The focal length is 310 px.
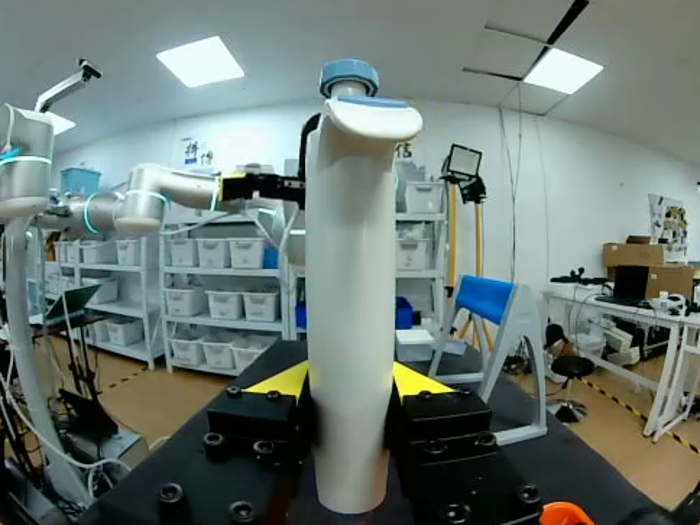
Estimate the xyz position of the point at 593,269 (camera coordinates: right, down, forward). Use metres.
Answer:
(2.715, 0.101, 2.606)

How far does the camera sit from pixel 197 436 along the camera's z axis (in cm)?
41.6

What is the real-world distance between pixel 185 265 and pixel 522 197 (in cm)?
321.5

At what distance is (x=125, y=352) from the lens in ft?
7.743

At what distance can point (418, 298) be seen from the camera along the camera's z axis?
270.2 centimetres

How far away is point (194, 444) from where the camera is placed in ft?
1.273

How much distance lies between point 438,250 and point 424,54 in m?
1.645

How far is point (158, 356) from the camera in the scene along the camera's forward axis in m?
2.614

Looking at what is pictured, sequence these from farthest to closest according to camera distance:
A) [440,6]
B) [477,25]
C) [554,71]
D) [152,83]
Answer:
[152,83]
[554,71]
[477,25]
[440,6]

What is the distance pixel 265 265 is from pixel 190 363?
44.09 inches

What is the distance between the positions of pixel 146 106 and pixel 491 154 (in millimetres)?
3642

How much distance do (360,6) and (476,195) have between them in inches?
64.47

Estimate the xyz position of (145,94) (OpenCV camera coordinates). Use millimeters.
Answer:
(-2052, -1657, 2193)

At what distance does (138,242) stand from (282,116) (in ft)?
6.146

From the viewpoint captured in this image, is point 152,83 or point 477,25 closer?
point 477,25

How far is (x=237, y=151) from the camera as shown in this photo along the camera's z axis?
9.176 feet

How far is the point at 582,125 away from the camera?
8.540 ft

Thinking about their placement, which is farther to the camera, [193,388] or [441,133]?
[441,133]

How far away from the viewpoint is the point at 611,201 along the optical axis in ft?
8.508

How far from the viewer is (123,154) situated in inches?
112.73

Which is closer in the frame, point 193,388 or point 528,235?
point 193,388

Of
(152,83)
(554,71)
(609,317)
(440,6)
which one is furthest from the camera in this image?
(609,317)

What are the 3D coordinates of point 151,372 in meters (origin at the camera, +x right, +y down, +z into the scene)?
(-1.817, 1.017, 2.231)
